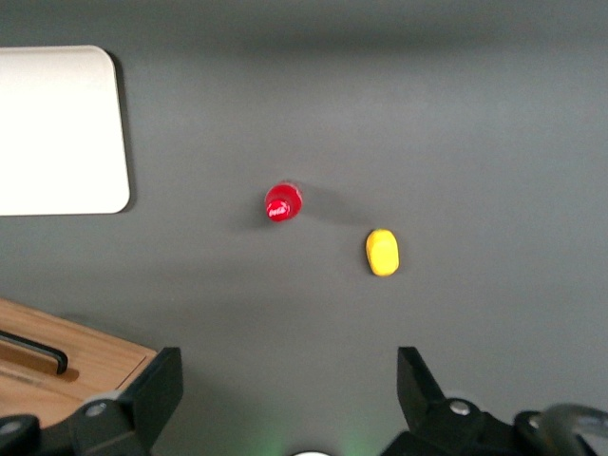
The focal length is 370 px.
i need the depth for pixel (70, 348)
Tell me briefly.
Close to 60.4 centimetres.
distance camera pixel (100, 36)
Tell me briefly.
Somewhere near 57.2 centimetres.
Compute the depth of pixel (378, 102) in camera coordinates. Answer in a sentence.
It's 58.7 centimetres away.
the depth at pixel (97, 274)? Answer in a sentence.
I'd estimate 65.1 centimetres.
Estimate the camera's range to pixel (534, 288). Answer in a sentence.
Pixel (534, 288) sits about 64.8 centimetres away.
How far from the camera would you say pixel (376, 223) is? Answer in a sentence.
It's about 62.7 centimetres away.
